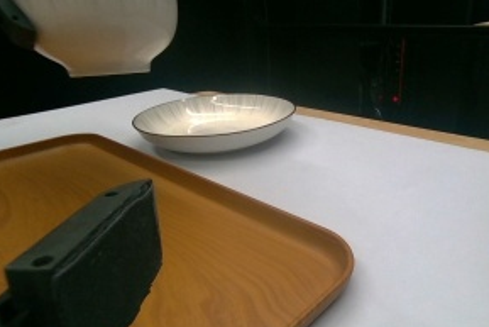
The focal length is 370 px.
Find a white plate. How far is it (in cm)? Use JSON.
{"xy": [215, 122], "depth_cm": 46.7}
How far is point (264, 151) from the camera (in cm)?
37.7
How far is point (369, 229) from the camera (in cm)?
24.3
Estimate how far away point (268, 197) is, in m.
0.288
